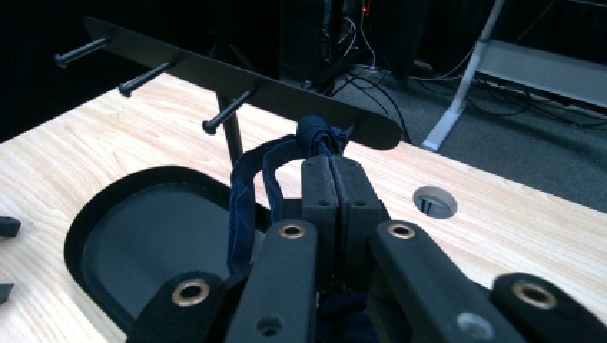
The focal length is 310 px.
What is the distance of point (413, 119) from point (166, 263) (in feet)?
4.847

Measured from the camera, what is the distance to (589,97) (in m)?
1.247

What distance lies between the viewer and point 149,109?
50.1cm

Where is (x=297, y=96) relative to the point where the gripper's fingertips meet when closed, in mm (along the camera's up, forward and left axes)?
(49, 63, 12)

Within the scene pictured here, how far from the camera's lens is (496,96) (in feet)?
5.602

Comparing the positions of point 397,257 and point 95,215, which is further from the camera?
point 95,215

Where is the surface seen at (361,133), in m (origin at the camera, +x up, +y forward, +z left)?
(0.021, 0.170, -0.032)

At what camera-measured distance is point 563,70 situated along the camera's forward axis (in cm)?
124.1

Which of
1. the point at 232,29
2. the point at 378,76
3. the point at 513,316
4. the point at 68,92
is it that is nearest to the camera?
the point at 513,316

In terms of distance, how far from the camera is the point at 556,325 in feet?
0.159

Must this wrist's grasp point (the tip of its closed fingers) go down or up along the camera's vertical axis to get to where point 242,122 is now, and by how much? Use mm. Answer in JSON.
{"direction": "up", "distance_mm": 81}

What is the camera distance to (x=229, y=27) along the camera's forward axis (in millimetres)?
1339

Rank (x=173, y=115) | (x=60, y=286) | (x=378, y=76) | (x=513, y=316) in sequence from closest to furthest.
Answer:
(x=513, y=316), (x=60, y=286), (x=173, y=115), (x=378, y=76)

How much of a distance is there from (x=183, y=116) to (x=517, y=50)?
1.409 meters

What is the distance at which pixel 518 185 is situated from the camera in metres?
0.378

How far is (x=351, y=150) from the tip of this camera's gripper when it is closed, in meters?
0.318

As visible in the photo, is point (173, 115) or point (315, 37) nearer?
point (173, 115)

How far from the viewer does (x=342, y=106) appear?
16.5cm

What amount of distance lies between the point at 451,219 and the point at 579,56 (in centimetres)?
166.5

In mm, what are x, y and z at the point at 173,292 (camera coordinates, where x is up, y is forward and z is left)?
(-23, 58, 24)

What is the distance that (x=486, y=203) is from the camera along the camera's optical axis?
35.8 centimetres

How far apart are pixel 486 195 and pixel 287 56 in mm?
1463

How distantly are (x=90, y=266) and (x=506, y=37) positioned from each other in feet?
6.158

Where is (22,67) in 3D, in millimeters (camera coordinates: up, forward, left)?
(254, 757, 687)

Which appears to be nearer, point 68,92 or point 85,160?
point 85,160

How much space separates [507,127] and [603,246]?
1409mm

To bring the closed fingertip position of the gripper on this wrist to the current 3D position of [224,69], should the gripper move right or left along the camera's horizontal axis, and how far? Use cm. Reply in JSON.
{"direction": "left", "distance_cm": 5.7}
